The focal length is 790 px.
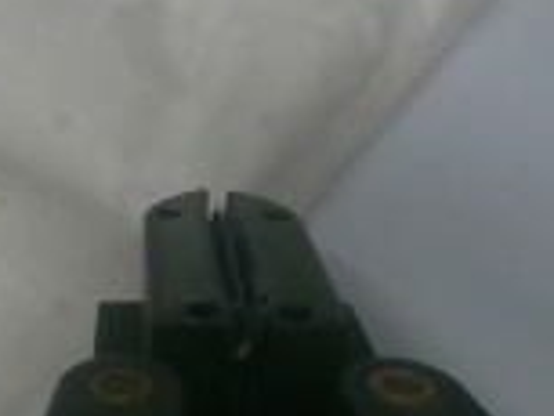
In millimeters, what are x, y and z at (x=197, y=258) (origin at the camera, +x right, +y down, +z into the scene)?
(-9, 5, 85)

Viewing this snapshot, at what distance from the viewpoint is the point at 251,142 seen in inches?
3.93

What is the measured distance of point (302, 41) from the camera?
4.81 inches

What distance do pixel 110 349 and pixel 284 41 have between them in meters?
0.060

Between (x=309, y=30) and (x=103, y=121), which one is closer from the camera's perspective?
(x=103, y=121)

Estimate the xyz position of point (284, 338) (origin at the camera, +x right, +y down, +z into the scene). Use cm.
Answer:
(0.0, 1.3, 7.7)

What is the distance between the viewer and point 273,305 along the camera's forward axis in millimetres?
79

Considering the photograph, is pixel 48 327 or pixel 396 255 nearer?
pixel 48 327

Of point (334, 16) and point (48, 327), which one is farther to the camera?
point (334, 16)

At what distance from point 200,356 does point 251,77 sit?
4.1 centimetres

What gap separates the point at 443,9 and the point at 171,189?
59mm

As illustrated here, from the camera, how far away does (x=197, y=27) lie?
4.99 inches

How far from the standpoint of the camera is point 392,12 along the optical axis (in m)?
0.130

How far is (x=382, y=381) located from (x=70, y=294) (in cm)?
3.7

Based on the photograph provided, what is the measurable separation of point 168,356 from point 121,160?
3.2 cm

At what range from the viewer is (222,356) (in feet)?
0.253

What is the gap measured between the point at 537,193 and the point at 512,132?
0.010 metres

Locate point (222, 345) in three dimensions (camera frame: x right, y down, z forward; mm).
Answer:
(-6, 13, 77)

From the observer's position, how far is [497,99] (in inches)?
5.02

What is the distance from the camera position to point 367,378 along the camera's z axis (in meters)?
0.076

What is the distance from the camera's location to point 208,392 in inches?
3.06
